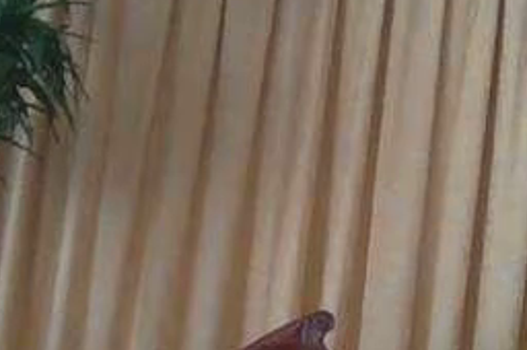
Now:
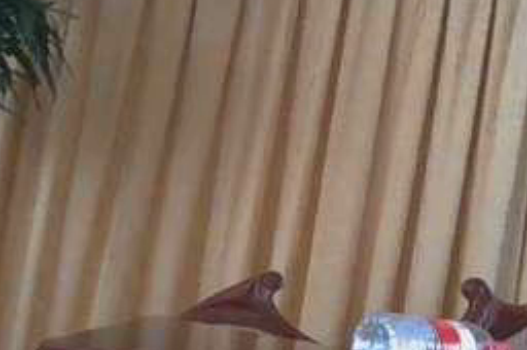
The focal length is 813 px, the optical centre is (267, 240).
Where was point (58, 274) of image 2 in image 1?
[90, 321]
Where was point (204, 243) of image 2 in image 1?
[247, 280]
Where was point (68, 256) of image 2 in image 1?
[101, 300]
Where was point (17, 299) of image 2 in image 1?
out of view
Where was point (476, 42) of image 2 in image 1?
out of view
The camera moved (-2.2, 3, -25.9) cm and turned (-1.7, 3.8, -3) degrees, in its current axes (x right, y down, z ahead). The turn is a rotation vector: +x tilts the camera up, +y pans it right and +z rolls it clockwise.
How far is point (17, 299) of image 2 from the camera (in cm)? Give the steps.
In image 1: out of view, so can't triangulate
Depth ≈ 274.5 cm
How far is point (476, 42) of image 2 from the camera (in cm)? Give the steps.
In image 1: out of view, so can't triangulate
Depth ≈ 272.4 cm
